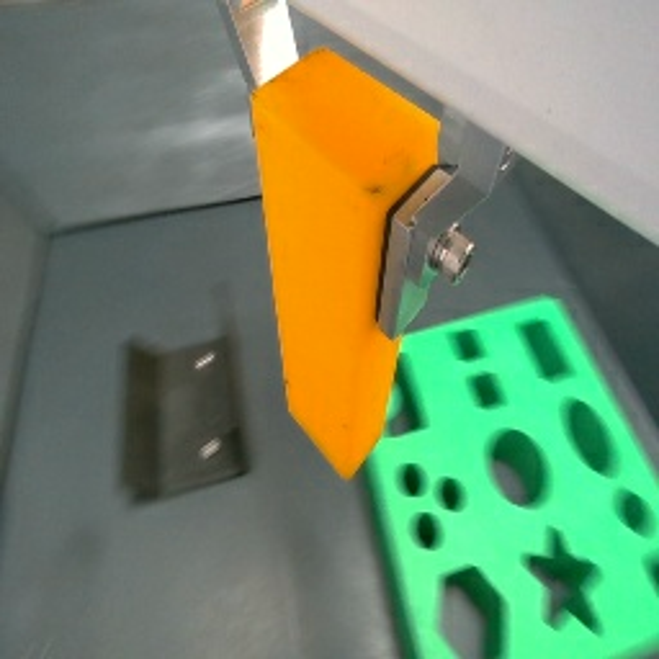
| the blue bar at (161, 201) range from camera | No blue bar in view. |
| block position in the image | (580, 426) |
